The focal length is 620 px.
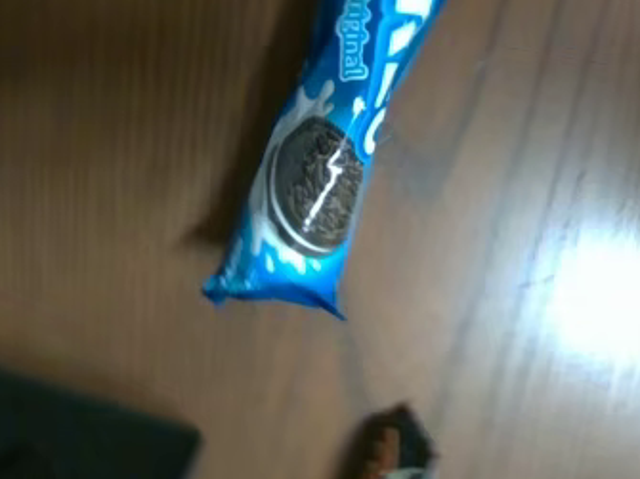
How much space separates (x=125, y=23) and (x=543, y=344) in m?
0.216

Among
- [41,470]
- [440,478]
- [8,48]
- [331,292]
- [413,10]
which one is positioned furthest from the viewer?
[440,478]

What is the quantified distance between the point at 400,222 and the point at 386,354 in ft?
0.193

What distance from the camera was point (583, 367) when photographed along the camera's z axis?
0.263 m

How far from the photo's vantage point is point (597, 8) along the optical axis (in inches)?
9.14

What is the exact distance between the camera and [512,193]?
0.250 m

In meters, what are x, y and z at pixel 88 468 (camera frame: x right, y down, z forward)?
(-0.089, 0.089, 0.241)

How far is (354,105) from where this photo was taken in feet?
0.667

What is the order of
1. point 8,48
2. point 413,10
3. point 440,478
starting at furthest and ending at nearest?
1. point 440,478
2. point 8,48
3. point 413,10

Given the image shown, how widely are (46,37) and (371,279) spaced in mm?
162

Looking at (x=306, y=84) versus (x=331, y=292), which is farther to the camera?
(x=331, y=292)

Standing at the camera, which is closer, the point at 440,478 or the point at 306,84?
the point at 306,84

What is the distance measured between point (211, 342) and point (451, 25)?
0.542 ft

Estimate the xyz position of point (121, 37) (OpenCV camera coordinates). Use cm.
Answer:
(-7.7, -7.9, 25.0)

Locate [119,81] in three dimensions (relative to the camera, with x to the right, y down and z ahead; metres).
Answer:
(-0.079, -0.063, 0.254)

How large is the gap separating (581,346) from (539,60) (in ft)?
0.400

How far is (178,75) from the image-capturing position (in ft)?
0.825

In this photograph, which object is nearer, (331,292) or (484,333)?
(331,292)

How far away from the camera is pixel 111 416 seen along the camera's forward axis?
0.276 meters

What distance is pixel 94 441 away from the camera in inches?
10.10

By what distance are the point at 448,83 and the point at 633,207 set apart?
0.301 feet

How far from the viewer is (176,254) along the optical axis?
0.877 feet

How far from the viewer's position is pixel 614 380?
0.864ft
